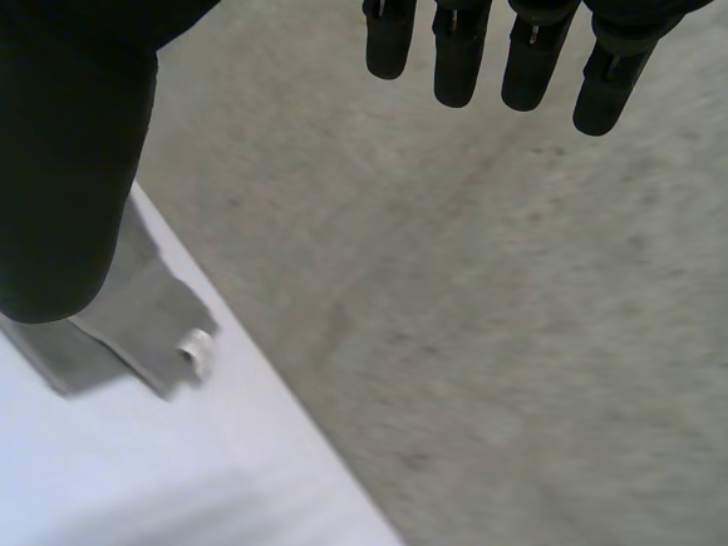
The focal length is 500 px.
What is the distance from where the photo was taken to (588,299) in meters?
0.508

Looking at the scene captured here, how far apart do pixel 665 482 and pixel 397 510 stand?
0.271 meters

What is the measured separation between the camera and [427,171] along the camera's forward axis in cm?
59.9

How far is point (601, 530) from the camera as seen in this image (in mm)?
469

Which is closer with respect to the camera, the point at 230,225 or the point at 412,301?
the point at 412,301

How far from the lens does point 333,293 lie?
0.621 m

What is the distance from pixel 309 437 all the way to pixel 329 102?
1.419 feet

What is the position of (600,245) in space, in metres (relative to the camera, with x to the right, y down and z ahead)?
(0.247, -0.029, 0.512)

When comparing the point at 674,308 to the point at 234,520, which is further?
the point at 674,308

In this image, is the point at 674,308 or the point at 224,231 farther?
the point at 224,231

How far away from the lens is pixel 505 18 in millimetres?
596

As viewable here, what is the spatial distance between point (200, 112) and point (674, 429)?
28.94 inches

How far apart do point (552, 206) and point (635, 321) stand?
0.479ft

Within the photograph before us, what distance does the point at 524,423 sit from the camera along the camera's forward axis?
51.2cm

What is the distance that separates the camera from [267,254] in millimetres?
667

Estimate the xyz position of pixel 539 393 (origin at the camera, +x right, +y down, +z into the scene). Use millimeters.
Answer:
(182, 125, 511)

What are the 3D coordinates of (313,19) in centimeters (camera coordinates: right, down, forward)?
(-7.2, -36.1, 70.4)

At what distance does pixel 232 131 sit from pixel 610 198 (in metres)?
0.514

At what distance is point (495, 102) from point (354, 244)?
0.237 m

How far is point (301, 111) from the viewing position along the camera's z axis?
0.684m

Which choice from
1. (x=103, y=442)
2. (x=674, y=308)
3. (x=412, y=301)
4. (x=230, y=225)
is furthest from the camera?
(x=230, y=225)

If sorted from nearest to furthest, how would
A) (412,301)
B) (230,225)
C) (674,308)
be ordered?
(674,308) → (412,301) → (230,225)

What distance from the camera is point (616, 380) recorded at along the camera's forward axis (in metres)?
0.486
